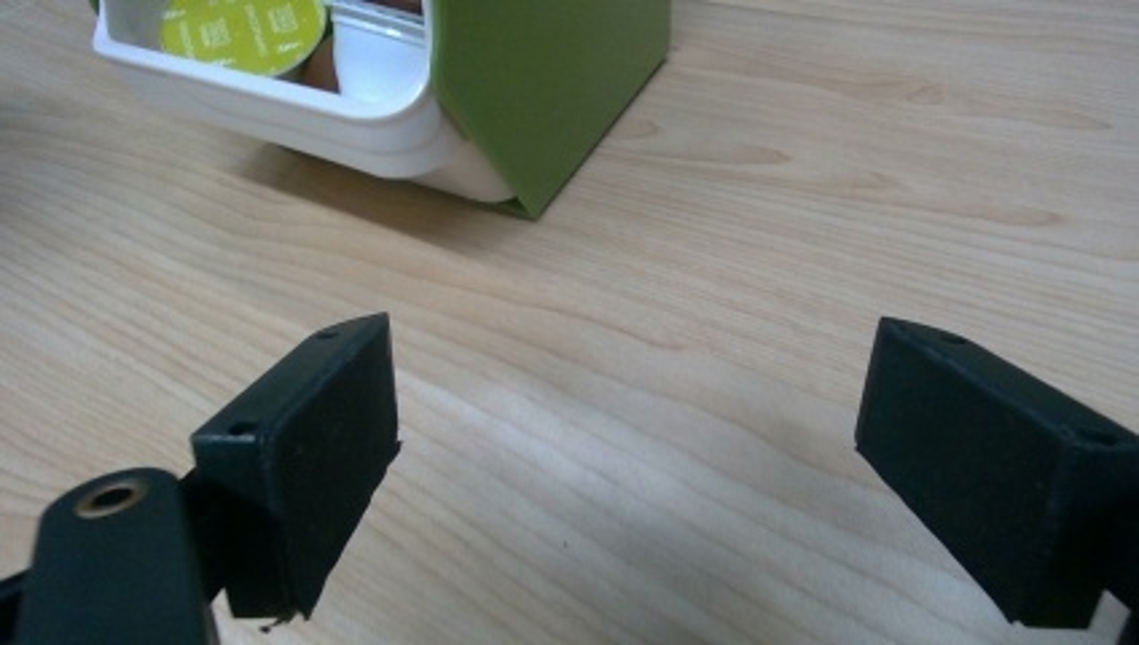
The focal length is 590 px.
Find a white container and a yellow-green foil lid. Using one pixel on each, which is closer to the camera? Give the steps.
White container: at (393, 138), depth ≈ 13.9 cm
Yellow-green foil lid: at (253, 36), depth ≈ 18.8 cm
Comparison: 13.9 < 18.8
Closer: white container
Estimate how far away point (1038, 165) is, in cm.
19.3
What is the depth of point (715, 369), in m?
0.16
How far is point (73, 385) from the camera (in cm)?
17.4
